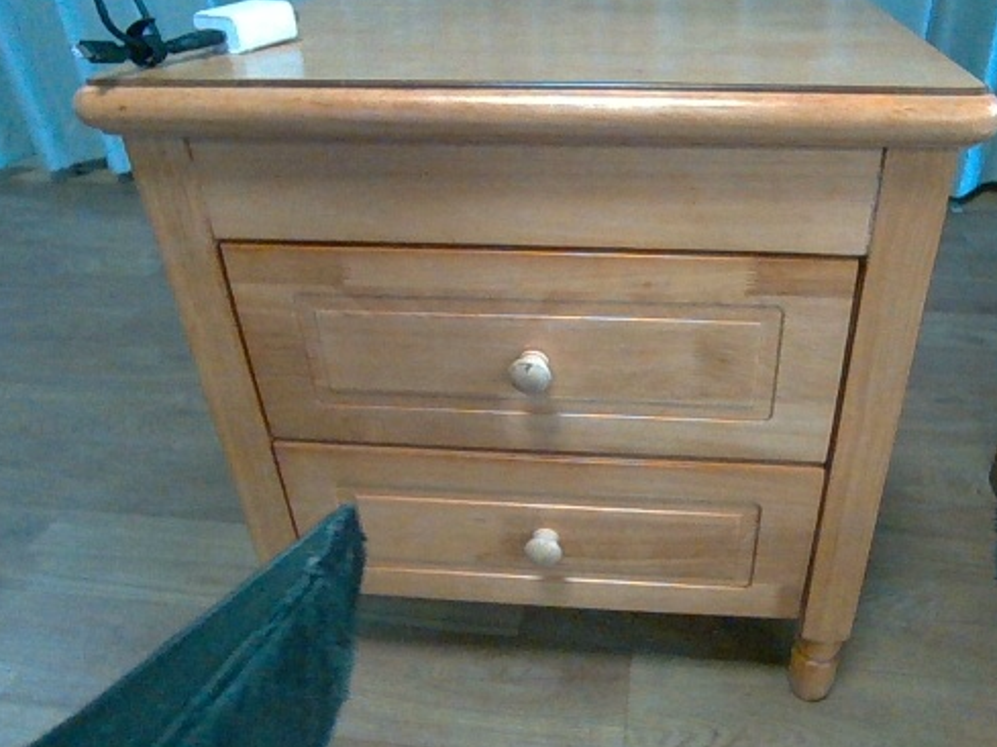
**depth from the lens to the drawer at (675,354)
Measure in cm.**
48.8 cm

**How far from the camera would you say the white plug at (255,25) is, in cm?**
48.5 cm

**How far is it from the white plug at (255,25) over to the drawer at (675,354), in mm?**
321 mm

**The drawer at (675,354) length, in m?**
0.367 m

